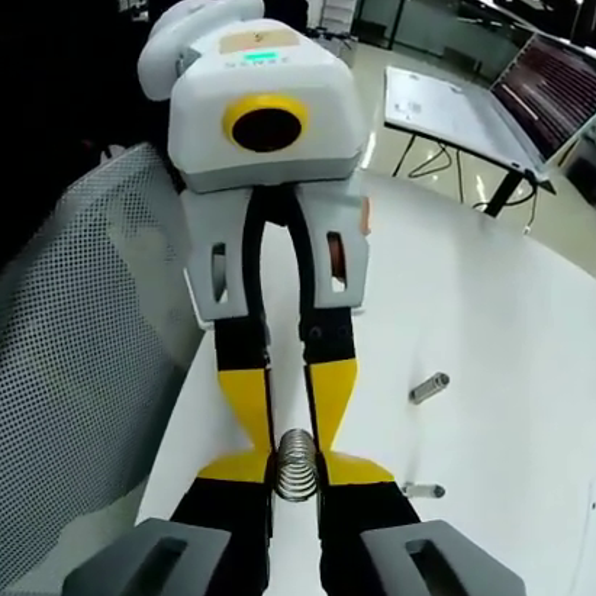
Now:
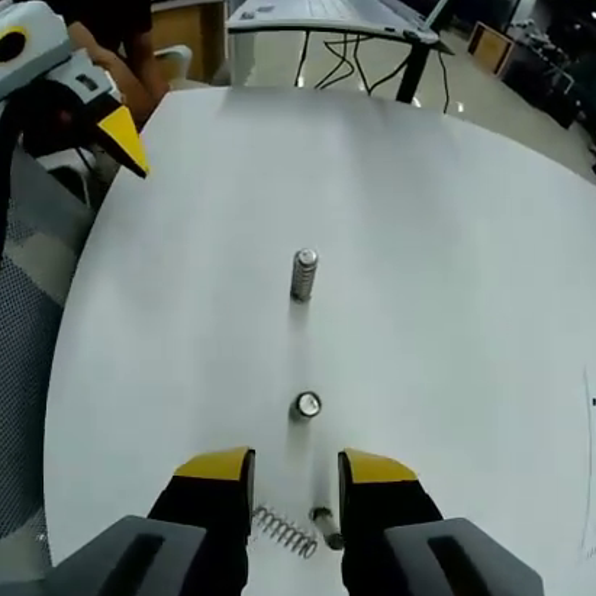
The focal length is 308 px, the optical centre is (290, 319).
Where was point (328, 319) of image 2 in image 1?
[431, 421]
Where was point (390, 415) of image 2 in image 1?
[458, 499]
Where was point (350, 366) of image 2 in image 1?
[439, 459]
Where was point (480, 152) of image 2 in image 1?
[552, 281]
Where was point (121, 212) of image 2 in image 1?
[262, 275]
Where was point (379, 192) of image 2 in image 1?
[478, 315]
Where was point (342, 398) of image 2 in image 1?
[430, 482]
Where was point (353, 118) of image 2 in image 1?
[462, 232]
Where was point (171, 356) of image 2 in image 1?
[307, 429]
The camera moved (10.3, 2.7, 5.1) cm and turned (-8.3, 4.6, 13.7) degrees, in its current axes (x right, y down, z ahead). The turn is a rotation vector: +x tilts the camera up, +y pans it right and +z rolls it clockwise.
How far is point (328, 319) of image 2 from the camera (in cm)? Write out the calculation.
Match in image 1: (431, 421)
Lens distortion: too large to triangulate
Depth ≈ 24.2 cm
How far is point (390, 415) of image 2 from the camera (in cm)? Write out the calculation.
Match in image 1: (458, 499)
Lens distortion: too large to triangulate
Depth ≈ 21.7 cm
